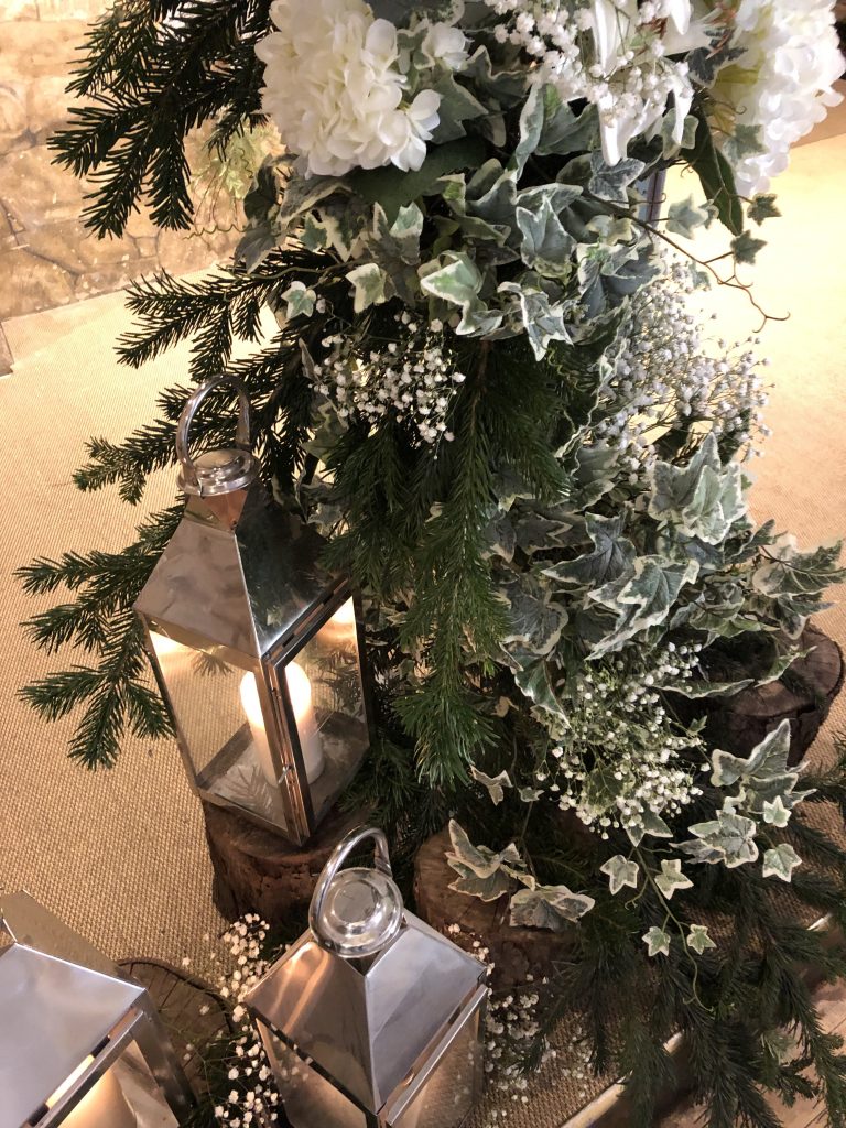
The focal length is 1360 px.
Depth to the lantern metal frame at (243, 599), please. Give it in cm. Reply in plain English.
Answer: Looks like 99.8 centimeters.
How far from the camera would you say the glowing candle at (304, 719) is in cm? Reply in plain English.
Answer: It's 112.0 centimeters away.
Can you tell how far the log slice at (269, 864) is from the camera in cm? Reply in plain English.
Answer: Looks like 120.1 centimeters.
